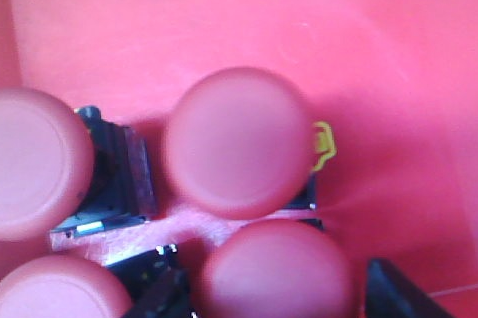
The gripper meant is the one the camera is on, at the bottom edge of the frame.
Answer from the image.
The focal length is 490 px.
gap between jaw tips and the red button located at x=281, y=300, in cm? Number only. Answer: 0.4
